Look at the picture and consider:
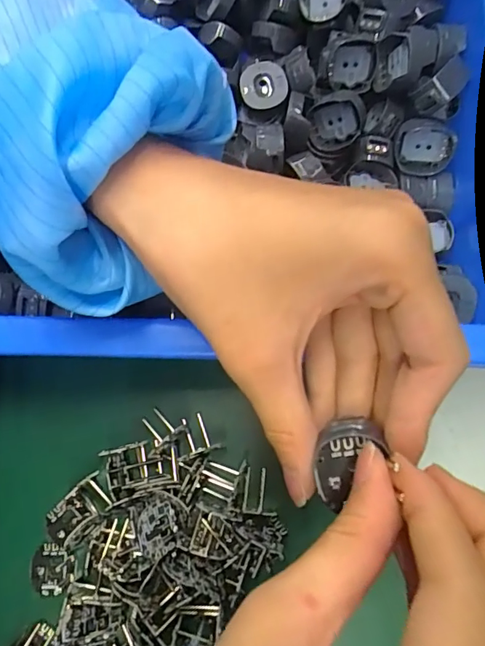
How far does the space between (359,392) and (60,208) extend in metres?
0.107

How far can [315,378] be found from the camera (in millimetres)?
164

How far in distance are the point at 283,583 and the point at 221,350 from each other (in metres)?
0.063

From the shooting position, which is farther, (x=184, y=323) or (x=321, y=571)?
(x=184, y=323)

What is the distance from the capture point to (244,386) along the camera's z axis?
144 millimetres

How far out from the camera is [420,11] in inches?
10.01

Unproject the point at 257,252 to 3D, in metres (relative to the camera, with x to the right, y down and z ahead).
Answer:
(0.004, -0.019, 0.131)

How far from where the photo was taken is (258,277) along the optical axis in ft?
0.430

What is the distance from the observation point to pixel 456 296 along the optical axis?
0.219 metres

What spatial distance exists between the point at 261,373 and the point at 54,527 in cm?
17.1

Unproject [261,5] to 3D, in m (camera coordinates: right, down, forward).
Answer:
(0.010, -0.171, 0.257)

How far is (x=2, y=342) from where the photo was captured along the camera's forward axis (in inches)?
7.57

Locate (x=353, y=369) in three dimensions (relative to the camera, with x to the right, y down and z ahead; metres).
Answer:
(0.037, 0.015, 0.157)

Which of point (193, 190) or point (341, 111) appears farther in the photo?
point (341, 111)

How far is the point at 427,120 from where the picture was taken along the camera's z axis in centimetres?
23.5

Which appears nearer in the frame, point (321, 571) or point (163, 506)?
point (321, 571)

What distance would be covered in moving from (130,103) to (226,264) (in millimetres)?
51

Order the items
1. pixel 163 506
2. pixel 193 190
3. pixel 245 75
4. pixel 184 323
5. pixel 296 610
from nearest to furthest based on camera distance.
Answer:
pixel 296 610, pixel 193 190, pixel 184 323, pixel 163 506, pixel 245 75

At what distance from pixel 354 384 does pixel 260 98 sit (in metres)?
0.165

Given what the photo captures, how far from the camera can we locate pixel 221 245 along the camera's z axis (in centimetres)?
13.2

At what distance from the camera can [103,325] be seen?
193 millimetres

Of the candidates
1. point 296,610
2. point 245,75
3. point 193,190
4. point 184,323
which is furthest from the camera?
point 245,75

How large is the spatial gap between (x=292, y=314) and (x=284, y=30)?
0.654ft
